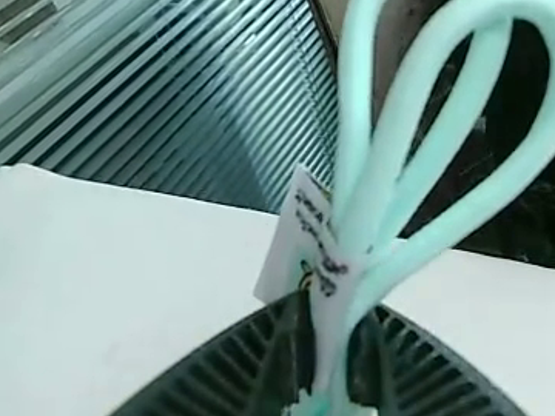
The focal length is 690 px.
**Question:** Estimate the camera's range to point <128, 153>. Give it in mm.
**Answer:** I'd estimate 1021 mm.

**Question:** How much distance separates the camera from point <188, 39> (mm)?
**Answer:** About 1093 mm from the camera.

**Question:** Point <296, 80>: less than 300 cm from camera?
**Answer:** Yes.

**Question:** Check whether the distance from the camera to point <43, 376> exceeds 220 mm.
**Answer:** Yes.

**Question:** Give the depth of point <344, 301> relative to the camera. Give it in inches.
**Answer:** It's roughly 5.1 in from the lens.

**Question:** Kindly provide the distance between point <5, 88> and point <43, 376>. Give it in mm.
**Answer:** My estimate is 438 mm.

